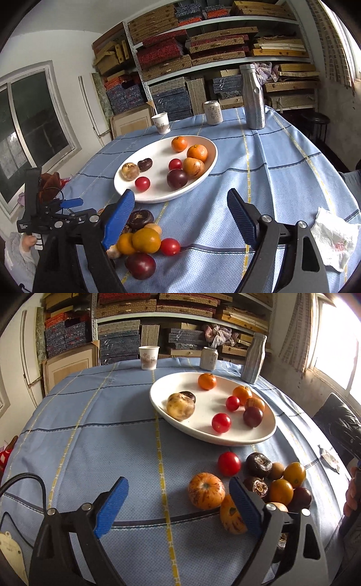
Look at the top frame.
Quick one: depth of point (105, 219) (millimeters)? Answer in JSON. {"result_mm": 71}
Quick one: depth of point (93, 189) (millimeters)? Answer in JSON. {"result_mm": 358}
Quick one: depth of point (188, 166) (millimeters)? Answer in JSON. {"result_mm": 261}
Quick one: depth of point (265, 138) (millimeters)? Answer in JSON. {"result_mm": 339}
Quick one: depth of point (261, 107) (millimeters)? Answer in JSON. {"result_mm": 364}
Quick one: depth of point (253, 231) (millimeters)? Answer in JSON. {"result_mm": 63}
